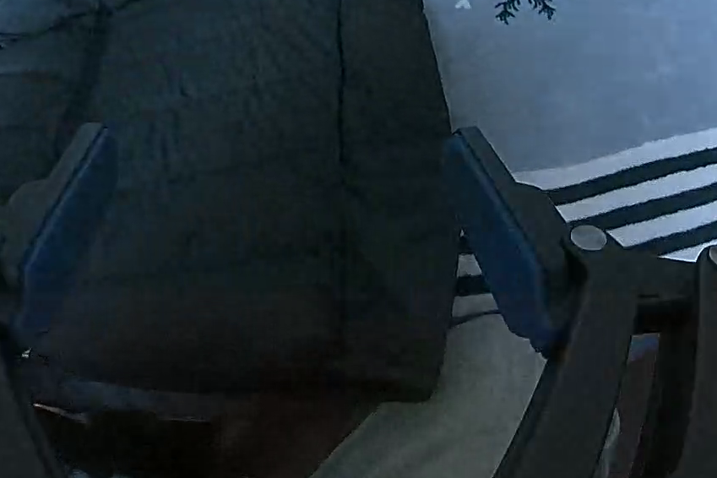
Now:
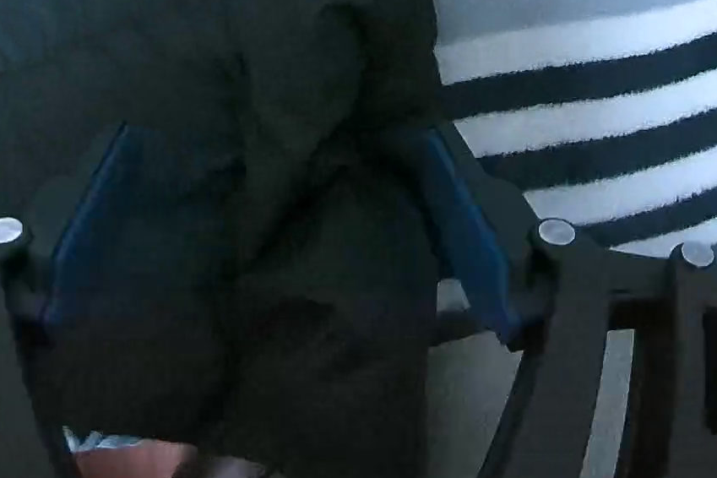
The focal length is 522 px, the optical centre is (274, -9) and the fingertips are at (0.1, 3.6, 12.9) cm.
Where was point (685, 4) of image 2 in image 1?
[581, 164]
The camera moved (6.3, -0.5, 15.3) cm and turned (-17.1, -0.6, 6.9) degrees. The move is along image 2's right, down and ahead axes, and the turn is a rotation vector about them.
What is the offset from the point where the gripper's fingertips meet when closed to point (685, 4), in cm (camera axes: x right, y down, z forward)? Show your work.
Same point in image 1: (581, 164)
Lens distortion: large, but it has little effect on this depth
Without the rotation = (581, 164) rotated by (17.1, 0.6, -6.9) degrees = (584, -33)
Shift in x = 584 - 685 = -101 px
Pixels from centre = 584 - 274 = 310 px
Depth = (focal length * move right - pixels from centre * move ahead) / shift = (522 * 6.3 - 310 * 15.3) / (-101) = (3288.6 - 4743) / (-101) = -1454.4 / (-101) = 14.4 cm
Right of the camera ~ 14.7 cm
Down from the camera ~ 0.5 cm
From the fingertips = (right, down, depth) - fingertips = (14.7, 0.5, 14.4) - (0.1, 3.6, 12.9) = (14.6, -3.1, 1.5) cm
If I closed now, would that point be between the fingertips? no
